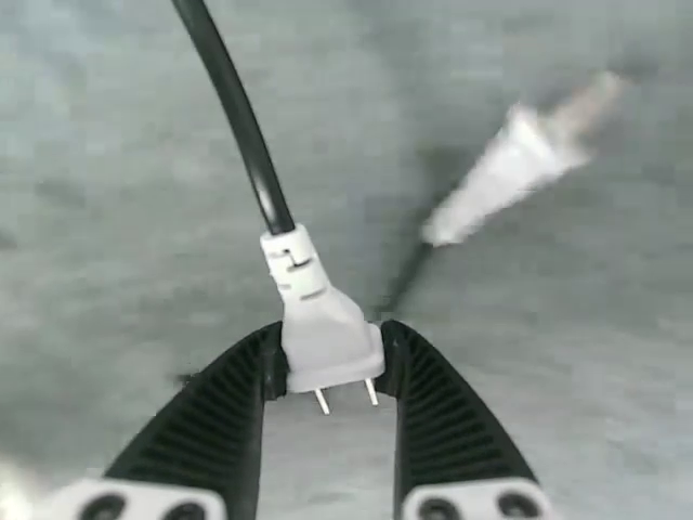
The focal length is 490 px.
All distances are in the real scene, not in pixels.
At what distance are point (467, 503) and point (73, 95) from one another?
5.53 inches

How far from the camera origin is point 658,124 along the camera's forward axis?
11.9 centimetres

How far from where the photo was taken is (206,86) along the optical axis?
13.0cm

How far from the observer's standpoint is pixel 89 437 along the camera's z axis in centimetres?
21.2

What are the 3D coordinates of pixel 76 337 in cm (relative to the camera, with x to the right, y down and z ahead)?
(-10.4, 2.9, 18.2)

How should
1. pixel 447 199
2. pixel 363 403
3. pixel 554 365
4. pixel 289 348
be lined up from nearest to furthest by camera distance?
pixel 289 348, pixel 447 199, pixel 554 365, pixel 363 403

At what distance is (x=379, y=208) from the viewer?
0.459 ft

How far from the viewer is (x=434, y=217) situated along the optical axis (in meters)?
0.14

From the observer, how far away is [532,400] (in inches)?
6.56

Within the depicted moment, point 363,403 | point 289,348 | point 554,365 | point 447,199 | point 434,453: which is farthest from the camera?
point 363,403

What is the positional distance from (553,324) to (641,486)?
0.268 ft

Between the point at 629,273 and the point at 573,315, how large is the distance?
20 mm

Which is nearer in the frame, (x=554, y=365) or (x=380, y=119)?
(x=380, y=119)

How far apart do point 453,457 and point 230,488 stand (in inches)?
1.49

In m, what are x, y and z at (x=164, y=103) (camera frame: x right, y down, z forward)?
(-0.052, -0.043, 0.134)

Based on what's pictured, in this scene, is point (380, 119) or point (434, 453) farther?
point (380, 119)

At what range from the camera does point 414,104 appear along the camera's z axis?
12.5cm

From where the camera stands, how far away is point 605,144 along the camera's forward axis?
123 millimetres

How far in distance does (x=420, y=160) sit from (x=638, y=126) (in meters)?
0.05

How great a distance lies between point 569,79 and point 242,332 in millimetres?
125

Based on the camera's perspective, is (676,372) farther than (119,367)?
No

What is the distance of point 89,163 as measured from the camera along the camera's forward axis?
0.15 metres

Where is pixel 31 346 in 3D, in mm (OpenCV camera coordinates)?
(-125, 33, 188)
